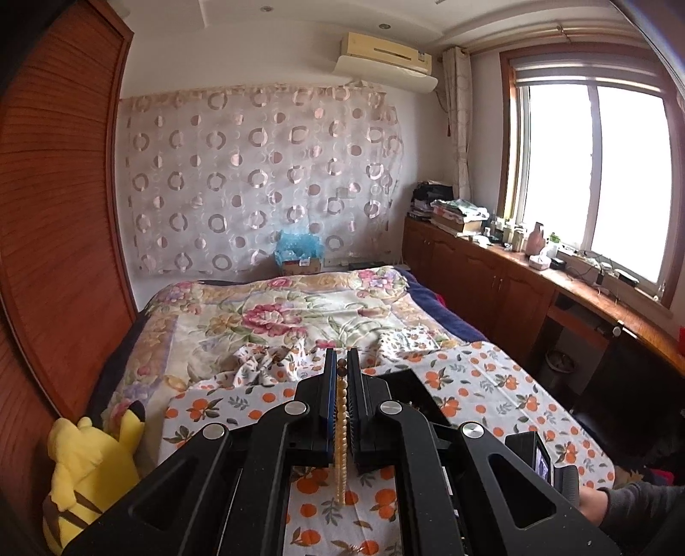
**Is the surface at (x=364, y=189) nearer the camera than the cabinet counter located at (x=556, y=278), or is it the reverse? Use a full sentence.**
Of the cabinet counter located at (x=556, y=278) and the surface at (x=364, y=189), the one nearer the lens is the cabinet counter located at (x=556, y=278).

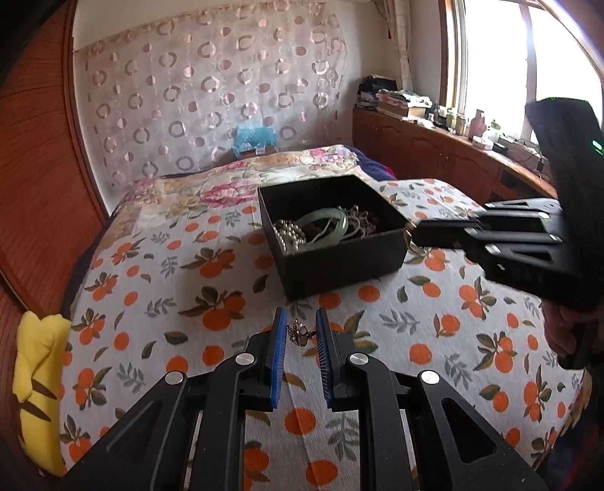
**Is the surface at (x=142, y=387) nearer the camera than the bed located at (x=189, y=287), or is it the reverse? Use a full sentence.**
Of the bed located at (x=189, y=287) and the surface at (x=142, y=387), the one nearer the lens is the surface at (x=142, y=387).

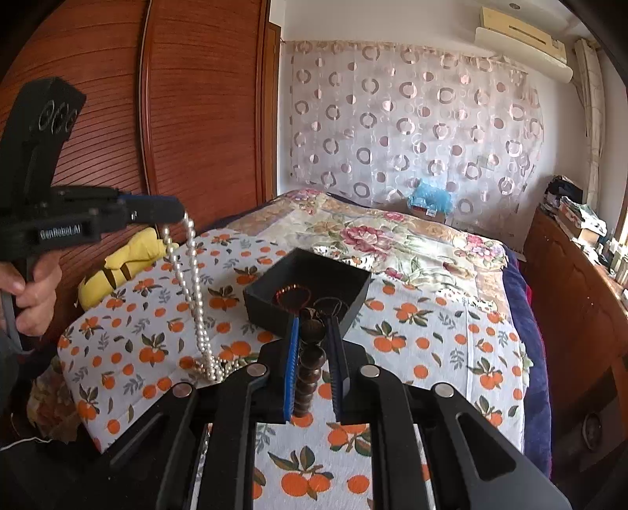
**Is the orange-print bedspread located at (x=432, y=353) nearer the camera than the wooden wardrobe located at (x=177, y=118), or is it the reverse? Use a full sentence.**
Of the wooden wardrobe located at (x=177, y=118) and the orange-print bedspread located at (x=432, y=353), the one nearer the lens is the orange-print bedspread.

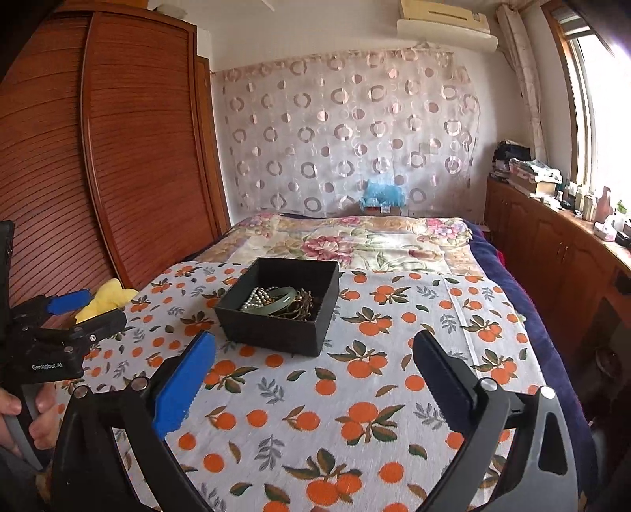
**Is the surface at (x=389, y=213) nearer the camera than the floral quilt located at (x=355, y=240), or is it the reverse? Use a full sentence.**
Of the floral quilt located at (x=355, y=240) and the surface at (x=389, y=213), the one nearer the lens is the floral quilt located at (x=355, y=240).

